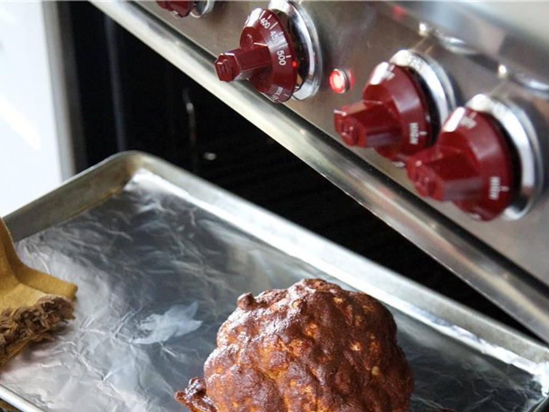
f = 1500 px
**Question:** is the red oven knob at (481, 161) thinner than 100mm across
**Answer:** yes

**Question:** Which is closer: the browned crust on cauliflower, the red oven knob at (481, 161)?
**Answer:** the red oven knob

